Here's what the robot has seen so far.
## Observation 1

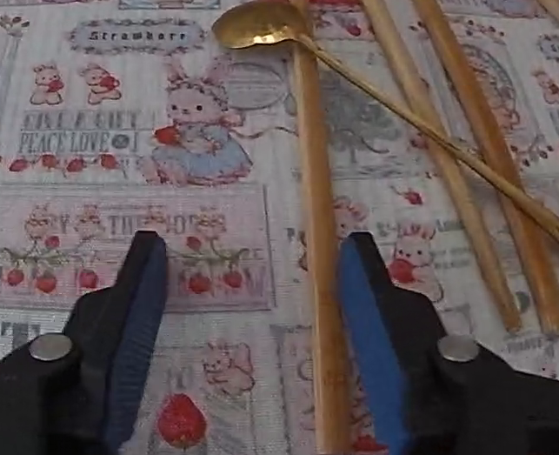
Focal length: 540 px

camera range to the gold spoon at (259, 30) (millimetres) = 160
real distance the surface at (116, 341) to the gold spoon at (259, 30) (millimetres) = 113
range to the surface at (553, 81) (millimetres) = 181
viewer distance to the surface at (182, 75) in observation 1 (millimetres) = 157
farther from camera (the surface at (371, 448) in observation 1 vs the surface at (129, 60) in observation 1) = surface at (129, 60) in observation 1
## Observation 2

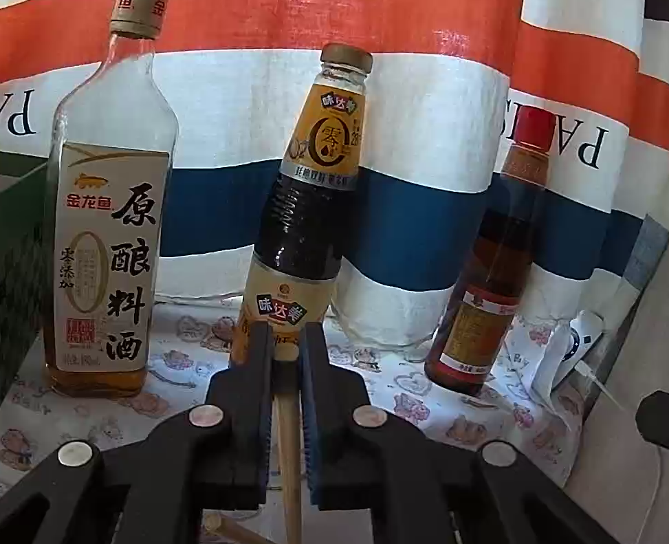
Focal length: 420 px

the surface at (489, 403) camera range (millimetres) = 360
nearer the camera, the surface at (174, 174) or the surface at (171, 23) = surface at (171, 23)
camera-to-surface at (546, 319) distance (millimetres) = 355
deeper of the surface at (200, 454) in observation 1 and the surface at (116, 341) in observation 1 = surface at (200, 454) in observation 1
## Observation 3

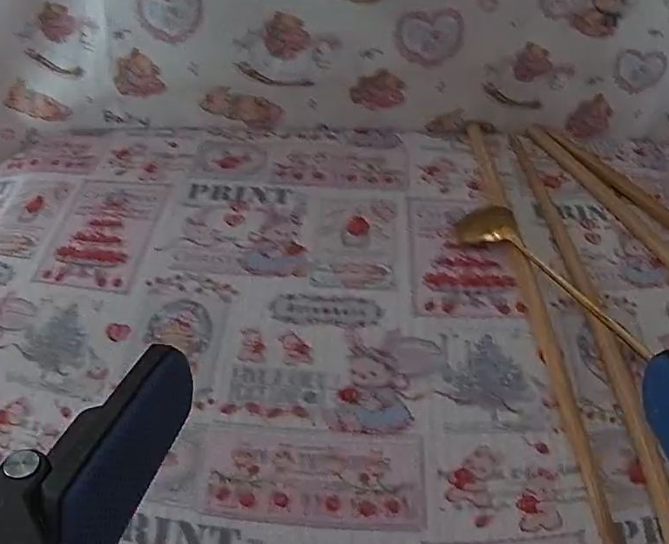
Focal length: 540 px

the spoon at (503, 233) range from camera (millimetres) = 238
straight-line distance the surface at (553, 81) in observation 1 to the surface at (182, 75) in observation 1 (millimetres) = 139
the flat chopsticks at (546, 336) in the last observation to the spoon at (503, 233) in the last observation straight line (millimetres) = 58
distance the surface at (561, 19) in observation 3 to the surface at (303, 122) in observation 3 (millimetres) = 154
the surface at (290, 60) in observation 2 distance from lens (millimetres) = 246
